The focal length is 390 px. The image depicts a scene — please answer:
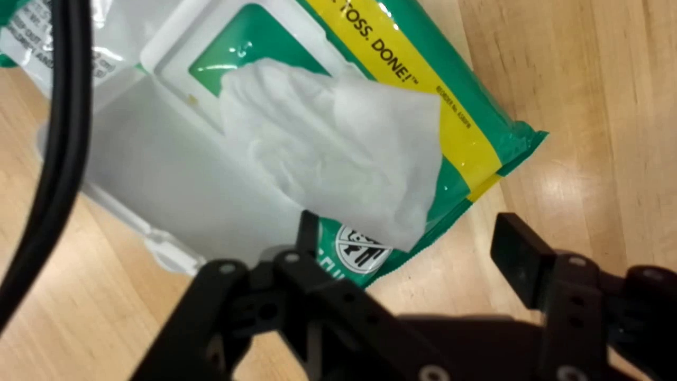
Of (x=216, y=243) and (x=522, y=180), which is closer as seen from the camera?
(x=216, y=243)

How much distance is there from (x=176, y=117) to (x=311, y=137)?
63mm

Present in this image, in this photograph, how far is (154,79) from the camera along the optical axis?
0.525ft

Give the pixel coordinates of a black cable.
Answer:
(64, 133)

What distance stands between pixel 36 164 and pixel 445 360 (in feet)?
0.789

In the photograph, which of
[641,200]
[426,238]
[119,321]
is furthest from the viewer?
[641,200]

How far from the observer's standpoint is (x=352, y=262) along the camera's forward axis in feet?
0.653

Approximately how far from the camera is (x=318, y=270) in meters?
0.114

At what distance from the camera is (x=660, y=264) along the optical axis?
289 mm

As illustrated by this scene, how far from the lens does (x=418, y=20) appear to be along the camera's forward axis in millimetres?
174

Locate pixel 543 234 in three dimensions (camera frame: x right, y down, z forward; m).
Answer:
(0.141, 0.030, 0.269)

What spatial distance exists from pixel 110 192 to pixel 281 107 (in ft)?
0.204

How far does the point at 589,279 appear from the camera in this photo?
0.365ft

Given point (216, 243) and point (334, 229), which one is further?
point (334, 229)

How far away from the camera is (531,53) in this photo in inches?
9.17

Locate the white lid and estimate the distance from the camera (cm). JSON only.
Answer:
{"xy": [185, 169], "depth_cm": 15.4}

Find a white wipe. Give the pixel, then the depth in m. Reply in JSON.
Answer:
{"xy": [328, 148], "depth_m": 0.145}

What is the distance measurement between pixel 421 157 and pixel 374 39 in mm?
62

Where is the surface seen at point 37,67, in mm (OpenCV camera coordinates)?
(-119, -49, 154)

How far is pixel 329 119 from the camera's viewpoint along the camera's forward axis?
0.466 feet
